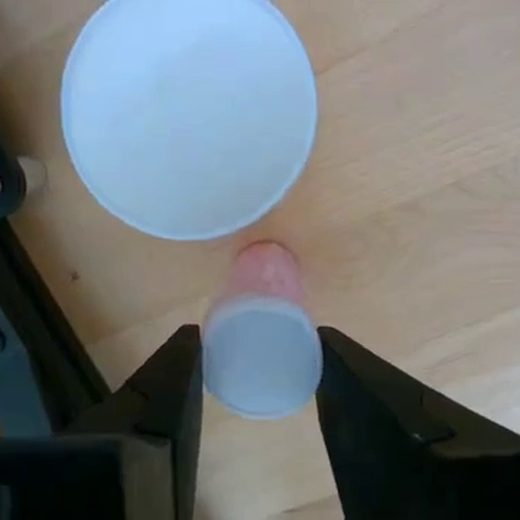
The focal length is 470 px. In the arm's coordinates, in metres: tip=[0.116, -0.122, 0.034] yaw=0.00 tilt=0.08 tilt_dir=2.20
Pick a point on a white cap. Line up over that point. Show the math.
White cap: at (260, 354)
Spot straight below the gripper: (261, 345)
Gap right in the picture: about -0.001 m
Gap up in the picture: about 0.005 m
Picture right, in the arm's axes = (cos(yaw), sin(yaw)) = (cos(0.00), sin(0.00)) = (1.000, 0.000)
Picture up, in the arm's axes = (-sin(yaw), cos(yaw)) = (0.000, 1.000)
Move = gap right * picture right + gap up * picture up = -0.001 * (1.000, 0.000) + 0.005 * (0.000, 1.000) = (-0.001, 0.005) m
Target = tip + move = (0.116, -0.122) + (-0.001, 0.005) = (0.115, -0.117) m
Length of the move = sqrt((-0.001)^2 + 0.005^2) = 0.005 m
Lined up before moving (within 0.02 m)? 0.005 < 0.02, so yes
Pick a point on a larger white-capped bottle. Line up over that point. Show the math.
Larger white-capped bottle: at (187, 116)
Spot straight below the gripper: (261, 345)
Gap right in the picture: about -0.014 m
Gap up in the picture: about 0.051 m
Picture right, in the arm's axes = (cos(yaw), sin(yaw)) = (cos(0.00), sin(0.00)) = (1.000, 0.000)
Picture up, in the arm's axes = (-sin(yaw), cos(yaw)) = (0.000, 1.000)
Move = gap right * picture right + gap up * picture up = -0.014 * (1.000, 0.000) + 0.051 * (0.000, 1.000) = (-0.014, 0.051) m
Target = tip + move = (0.116, -0.122) + (-0.014, 0.051) = (0.102, -0.071) m
Length of the move = sqrt((-0.014)^2 + 0.051^2) = 0.053 m
Lined up before moving (within 0.02 m)? 0.053 >= 0.02, so no
